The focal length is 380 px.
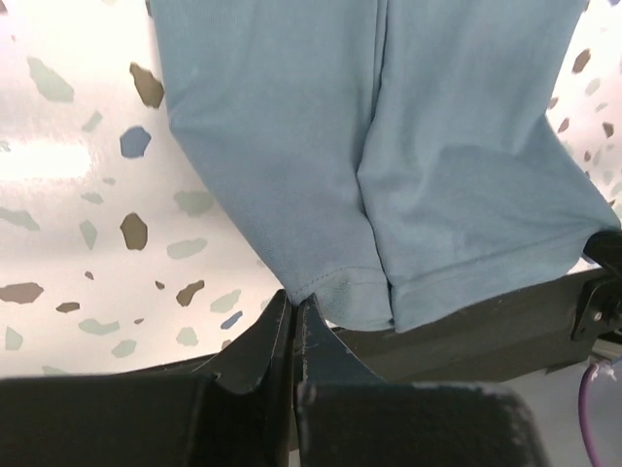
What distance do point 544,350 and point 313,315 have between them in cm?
37.3

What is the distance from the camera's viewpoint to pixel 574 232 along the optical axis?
22.1 cm

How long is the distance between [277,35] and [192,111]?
5.4cm

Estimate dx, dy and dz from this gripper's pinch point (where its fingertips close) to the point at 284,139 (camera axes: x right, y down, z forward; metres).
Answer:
(-0.009, -0.075, 0.049)

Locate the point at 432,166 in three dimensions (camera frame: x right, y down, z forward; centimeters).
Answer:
(7.3, -4.4, 23.8)

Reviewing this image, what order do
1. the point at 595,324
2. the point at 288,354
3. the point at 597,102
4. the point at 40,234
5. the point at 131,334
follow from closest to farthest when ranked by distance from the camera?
1. the point at 288,354
2. the point at 40,234
3. the point at 131,334
4. the point at 597,102
5. the point at 595,324

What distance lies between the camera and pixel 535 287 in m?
0.34

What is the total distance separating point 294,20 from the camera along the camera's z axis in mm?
179

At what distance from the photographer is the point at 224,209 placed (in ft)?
0.61

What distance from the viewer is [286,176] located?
0.646ft

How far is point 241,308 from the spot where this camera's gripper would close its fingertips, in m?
0.10

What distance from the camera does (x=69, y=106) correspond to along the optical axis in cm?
16.0

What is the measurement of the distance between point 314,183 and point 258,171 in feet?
0.11

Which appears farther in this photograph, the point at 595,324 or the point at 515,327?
the point at 595,324

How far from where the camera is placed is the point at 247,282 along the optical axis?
0.23 m

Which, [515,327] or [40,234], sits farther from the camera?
[515,327]

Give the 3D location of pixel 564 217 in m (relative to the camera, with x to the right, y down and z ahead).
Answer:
(0.147, -0.011, 0.223)

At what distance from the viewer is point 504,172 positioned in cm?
25.0

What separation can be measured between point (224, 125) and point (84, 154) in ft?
0.21

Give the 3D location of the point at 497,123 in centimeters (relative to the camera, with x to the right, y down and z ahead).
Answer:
(11.8, -7.5, 24.7)

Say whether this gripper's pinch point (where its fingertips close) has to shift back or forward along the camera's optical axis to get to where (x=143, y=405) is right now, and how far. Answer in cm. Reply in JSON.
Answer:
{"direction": "back", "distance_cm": 11.6}

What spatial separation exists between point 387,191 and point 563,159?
0.12 m

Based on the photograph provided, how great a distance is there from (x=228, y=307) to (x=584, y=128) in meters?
0.29

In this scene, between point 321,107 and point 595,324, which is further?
point 595,324

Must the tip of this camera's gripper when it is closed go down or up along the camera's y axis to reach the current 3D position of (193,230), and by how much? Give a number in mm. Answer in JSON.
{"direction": "up", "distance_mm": 28}

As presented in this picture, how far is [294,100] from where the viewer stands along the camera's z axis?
0.19 metres

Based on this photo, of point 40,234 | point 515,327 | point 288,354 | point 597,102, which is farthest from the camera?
point 515,327
